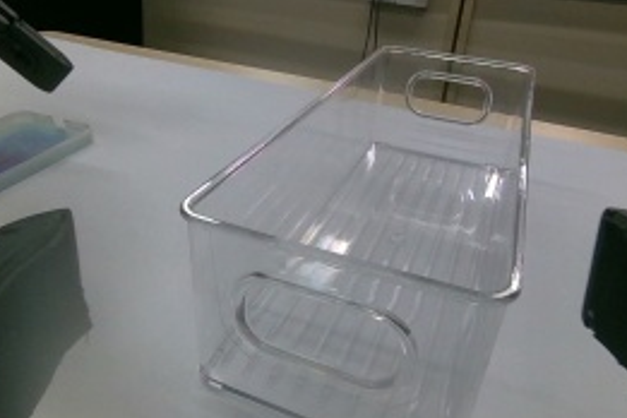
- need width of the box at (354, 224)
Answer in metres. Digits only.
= 0.099
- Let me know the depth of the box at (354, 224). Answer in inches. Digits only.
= 11.4
